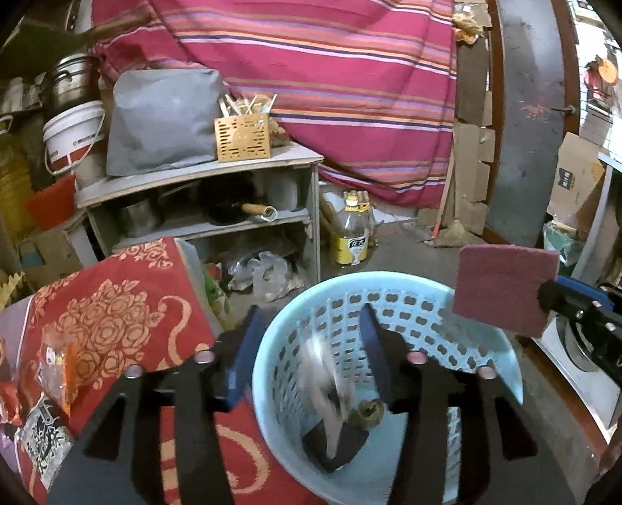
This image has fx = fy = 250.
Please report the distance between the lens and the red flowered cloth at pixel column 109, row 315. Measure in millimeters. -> 237
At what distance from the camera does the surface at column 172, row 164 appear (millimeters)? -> 638
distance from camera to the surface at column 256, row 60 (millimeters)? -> 725
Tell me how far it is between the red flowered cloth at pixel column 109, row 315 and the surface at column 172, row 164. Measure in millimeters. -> 557
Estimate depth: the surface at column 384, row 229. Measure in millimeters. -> 1447
